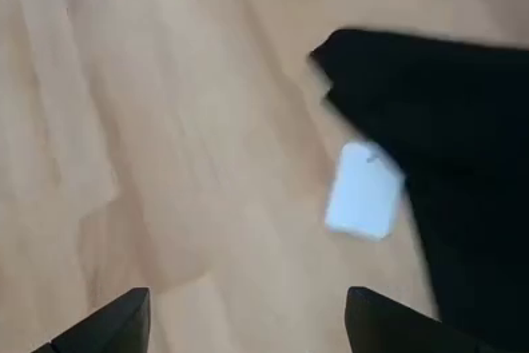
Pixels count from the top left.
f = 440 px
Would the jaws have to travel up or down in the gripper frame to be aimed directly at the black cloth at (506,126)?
up
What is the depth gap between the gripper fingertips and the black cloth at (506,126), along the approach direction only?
13.0 centimeters
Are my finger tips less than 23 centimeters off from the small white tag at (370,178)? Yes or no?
yes
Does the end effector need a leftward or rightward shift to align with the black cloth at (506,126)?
right
